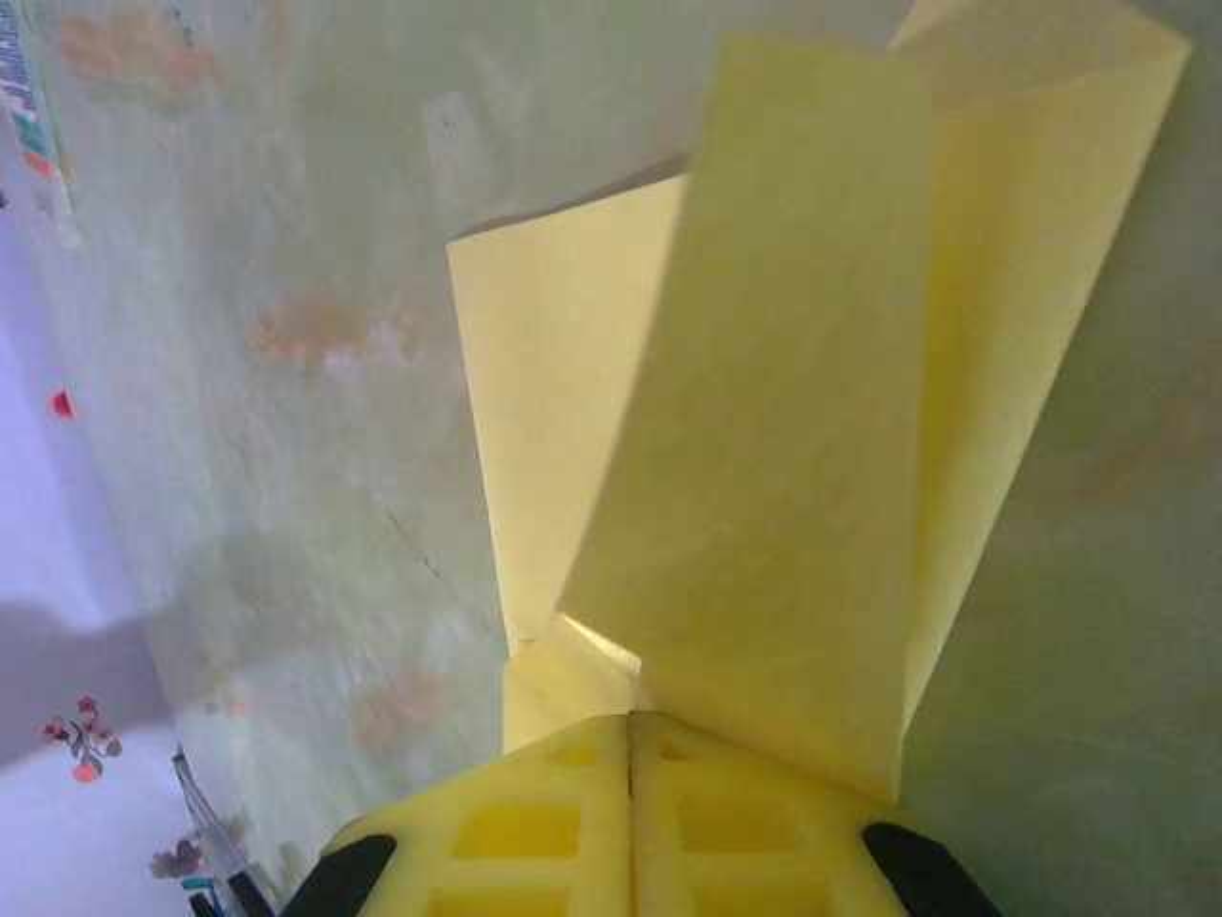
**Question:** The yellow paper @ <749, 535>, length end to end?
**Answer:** 6.8 centimetres

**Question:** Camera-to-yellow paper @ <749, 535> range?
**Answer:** 7.3 centimetres

